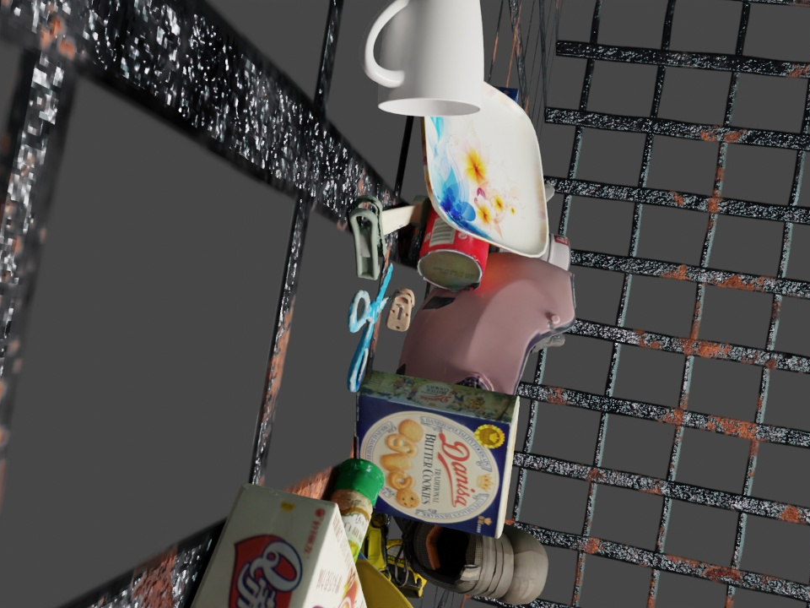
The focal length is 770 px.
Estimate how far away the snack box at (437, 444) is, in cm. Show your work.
Opposite edges: (356, 437), (512, 465)
True size across the view ≈ 14.8 cm
Size in pixels = √((512 - 356)² + (465 - 437)²) = 158 px
Depth = focal length · true size / size in pixels = 770 · 14.8 / 158 = 72.1 cm
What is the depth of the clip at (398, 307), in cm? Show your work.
Opposite edges: (406, 287), (395, 331)
True size across the view ≈ 4.4 cm
Size in pixels = √((406 - 395)² + (331 - 287)²) = 45 px
Depth = focal length · true size / size in pixels = 770 · 4.4 / 45 = 75.3 cm
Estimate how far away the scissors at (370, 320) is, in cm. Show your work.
Opposite edges: (389, 263), (349, 390)
True size across the view ≈ 11.9 cm
Size in pixels = √((389 - 349)² + (390 - 263)²) = 133 px
Depth = focal length · true size / size in pixels = 770 · 11.9 / 133 = 68.9 cm
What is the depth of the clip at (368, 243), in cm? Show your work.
Opposite edges: (364, 195), (367, 279)
True size across the view ≈ 6.6 cm
Size in pixels = √((367 - 364)² + (279 - 195)²) = 84 px
Depth = focal length · true size / size in pixels = 770 · 6.6 / 84 = 60.5 cm
